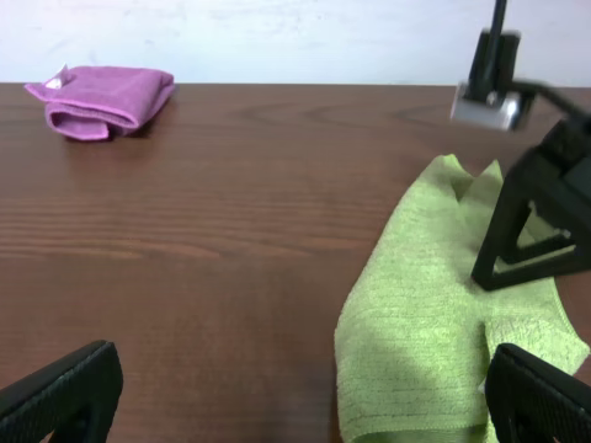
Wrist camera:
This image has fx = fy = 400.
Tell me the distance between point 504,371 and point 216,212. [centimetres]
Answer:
30.5 cm
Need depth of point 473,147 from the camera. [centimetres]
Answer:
46.3 cm
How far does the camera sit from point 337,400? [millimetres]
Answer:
236 mm
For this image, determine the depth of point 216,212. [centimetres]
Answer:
36.5 cm
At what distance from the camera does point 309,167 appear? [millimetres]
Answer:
423 mm
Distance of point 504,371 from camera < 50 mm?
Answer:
nope
